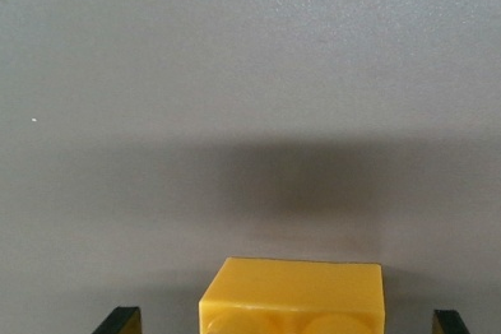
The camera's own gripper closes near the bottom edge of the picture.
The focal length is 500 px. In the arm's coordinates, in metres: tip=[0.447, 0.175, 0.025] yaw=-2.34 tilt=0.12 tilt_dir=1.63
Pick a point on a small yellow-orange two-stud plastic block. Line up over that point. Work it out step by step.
Small yellow-orange two-stud plastic block: at (297, 325)
Going straight down, the gripper lands at: (289, 321)
Offset right in the image ~ 0.003 m
Offset up in the image ~ 0.000 m
Image right, in the arm's axes = (cos(yaw), sin(yaw)) = (cos(-2.34), sin(-2.34)) = (-0.696, -0.718)
Image up, in the arm's axes = (-sin(yaw), cos(yaw)) = (0.718, -0.696)
Move = offset right * image right + offset up * image up = 0.003 * (-0.696, -0.718) + 0.000 * (0.718, -0.696) = (-0.002, -0.002) m
Goal = tip + move = (0.447, 0.175) + (-0.002, -0.002) = (0.445, 0.173) m
Distance to move = sqrt((-0.002)**2 + (-0.002)**2) = 0.003 m
Lined up before moving (within 0.02 m)? 0.003 < 0.02, so yes
